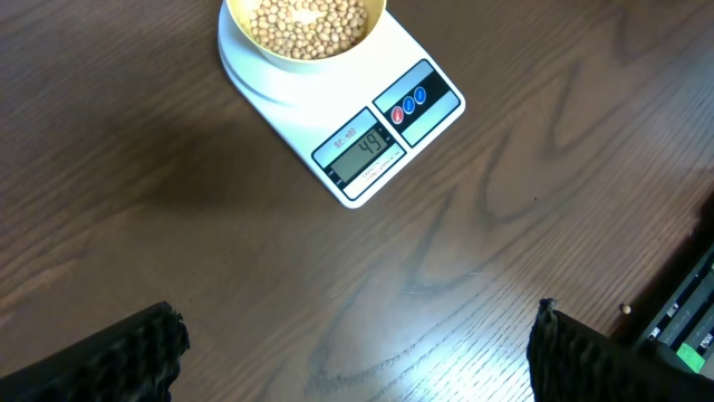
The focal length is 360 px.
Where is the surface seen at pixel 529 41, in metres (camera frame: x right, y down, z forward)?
(0.176, -0.166, 0.374)

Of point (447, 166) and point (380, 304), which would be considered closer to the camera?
point (380, 304)

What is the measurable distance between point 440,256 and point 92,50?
0.373m

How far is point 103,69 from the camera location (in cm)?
33.0

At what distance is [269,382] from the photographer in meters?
0.303

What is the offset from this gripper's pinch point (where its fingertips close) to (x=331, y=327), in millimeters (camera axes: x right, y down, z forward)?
(-23, 76, 219)

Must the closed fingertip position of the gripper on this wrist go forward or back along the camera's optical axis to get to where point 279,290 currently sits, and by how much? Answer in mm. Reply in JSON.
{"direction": "forward", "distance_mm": 219}

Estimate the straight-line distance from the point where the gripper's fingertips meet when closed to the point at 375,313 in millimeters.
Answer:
233

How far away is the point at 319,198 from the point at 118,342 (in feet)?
0.852

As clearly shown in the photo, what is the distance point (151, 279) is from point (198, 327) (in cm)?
5.7

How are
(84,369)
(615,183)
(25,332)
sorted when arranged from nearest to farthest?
(84,369) → (25,332) → (615,183)

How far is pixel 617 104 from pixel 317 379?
1.311 feet

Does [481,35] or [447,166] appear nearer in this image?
[447,166]

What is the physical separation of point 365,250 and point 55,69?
12.84 inches

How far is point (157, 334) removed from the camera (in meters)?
0.086

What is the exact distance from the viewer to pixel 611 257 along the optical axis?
13.67 inches

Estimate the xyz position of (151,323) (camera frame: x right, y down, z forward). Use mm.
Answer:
(-49, 28, 83)

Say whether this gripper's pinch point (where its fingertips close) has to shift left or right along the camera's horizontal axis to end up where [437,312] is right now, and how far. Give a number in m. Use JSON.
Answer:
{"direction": "right", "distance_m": 0.071}

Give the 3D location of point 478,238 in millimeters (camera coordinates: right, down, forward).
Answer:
(110, 34, 338)

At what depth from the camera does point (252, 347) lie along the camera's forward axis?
1.003ft

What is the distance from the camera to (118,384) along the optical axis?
0.074 m

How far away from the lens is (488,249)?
0.337m

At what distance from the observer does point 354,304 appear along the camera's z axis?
1.046 feet

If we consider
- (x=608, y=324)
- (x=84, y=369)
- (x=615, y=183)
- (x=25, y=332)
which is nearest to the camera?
(x=84, y=369)

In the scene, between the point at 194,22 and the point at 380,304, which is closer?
the point at 380,304

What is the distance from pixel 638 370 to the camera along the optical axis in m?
0.064

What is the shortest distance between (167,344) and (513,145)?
0.343 metres
